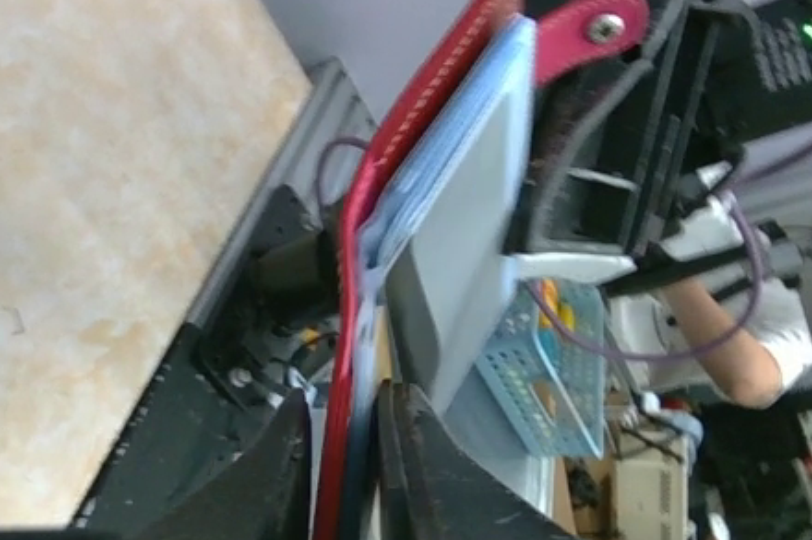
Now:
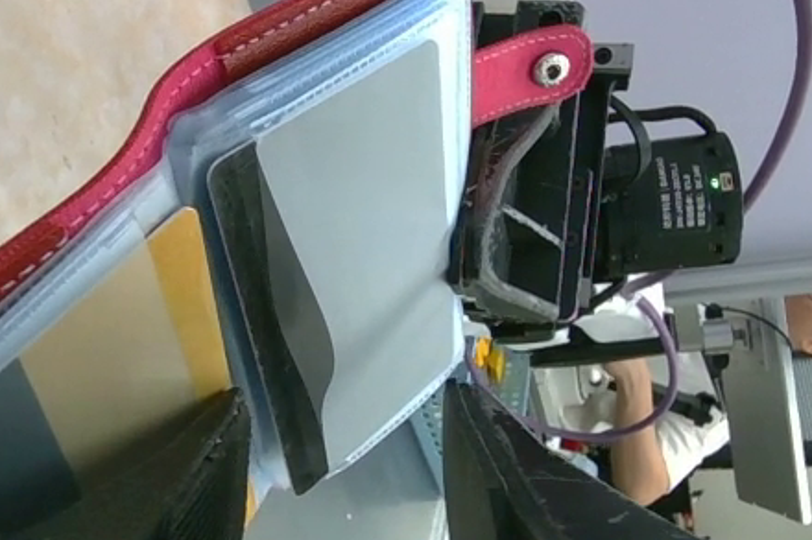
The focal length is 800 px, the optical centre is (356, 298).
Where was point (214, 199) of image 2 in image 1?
moved
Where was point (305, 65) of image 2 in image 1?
moved
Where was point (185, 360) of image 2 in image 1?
moved
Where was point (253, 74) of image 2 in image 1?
moved
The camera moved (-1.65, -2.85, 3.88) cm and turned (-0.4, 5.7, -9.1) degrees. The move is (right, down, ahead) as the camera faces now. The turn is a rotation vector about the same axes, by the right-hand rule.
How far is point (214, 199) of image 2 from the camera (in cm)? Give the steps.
Match in image 1: it moved, so can't triangulate
Depth by eye ≈ 12.0 cm
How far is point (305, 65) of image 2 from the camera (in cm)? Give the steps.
Match in image 1: it moved, so can't triangulate
Depth by eye ≈ 12.6 cm
